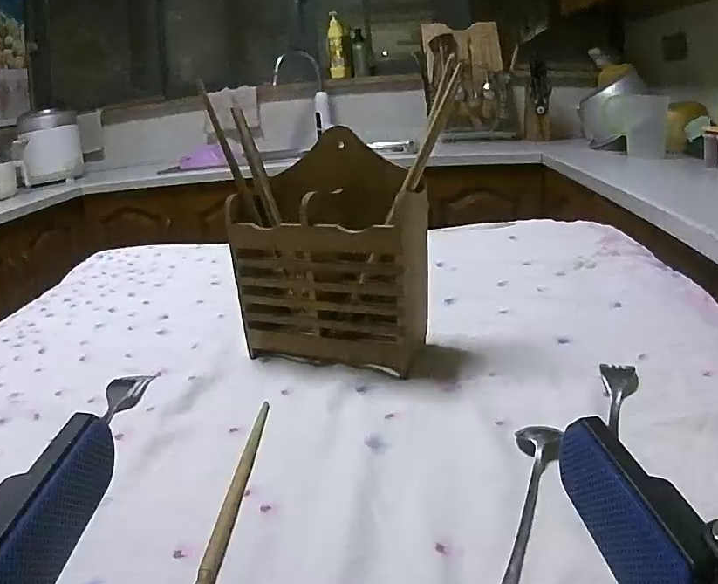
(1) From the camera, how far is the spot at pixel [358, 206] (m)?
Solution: Estimated at 0.436 m.
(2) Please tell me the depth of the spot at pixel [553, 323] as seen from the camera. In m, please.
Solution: 0.461 m from the camera.
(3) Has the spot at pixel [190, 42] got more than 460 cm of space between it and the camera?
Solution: no
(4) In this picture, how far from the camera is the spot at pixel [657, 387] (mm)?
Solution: 341 mm from the camera.
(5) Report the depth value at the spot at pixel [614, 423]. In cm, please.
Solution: 31.1 cm or so.
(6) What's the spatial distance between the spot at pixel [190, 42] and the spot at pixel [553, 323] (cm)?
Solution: It comes to 212.6 cm.
